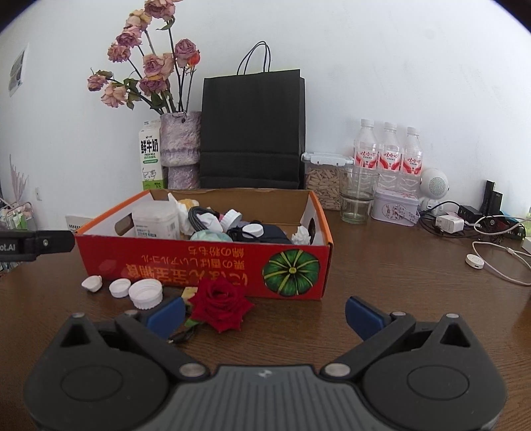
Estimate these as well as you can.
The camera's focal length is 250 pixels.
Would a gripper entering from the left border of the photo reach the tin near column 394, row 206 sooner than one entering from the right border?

no

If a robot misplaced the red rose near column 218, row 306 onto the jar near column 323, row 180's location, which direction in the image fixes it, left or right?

left

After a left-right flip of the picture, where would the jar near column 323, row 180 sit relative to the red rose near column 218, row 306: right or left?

left

